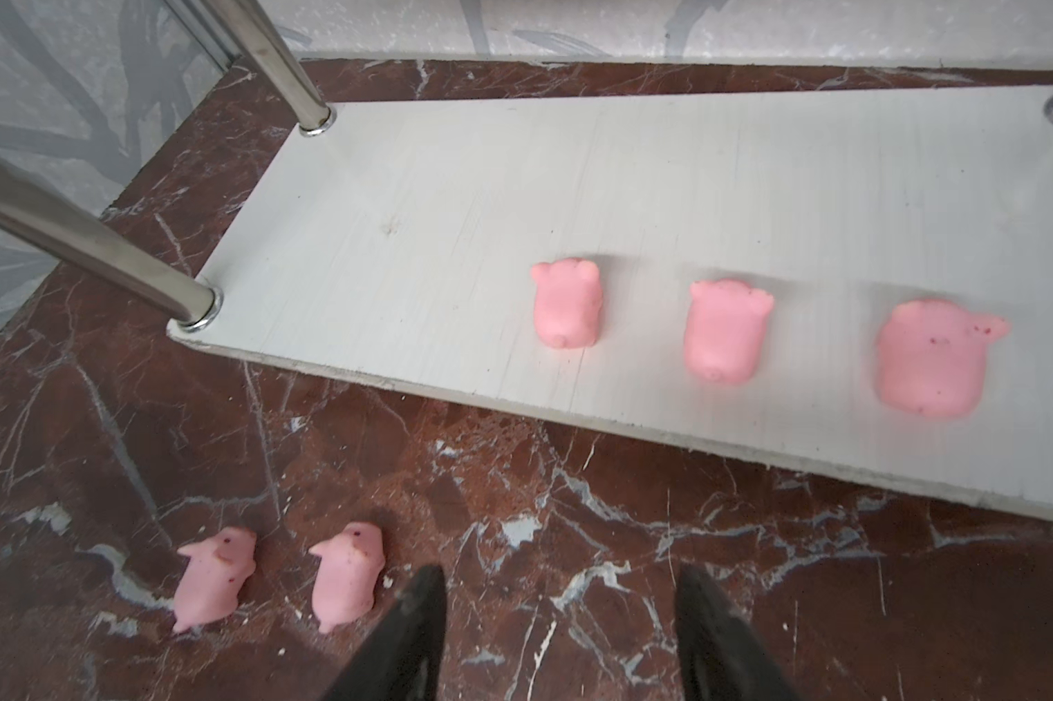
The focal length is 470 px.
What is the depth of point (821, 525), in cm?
22.5
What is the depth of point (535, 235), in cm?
26.2
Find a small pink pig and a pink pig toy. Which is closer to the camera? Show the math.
Small pink pig: at (568, 298), depth ≈ 20.8 cm
Pink pig toy: at (218, 568), depth ≈ 25.8 cm
Comparison: 20.8 < 25.8
Answer: small pink pig
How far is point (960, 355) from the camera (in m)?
0.16
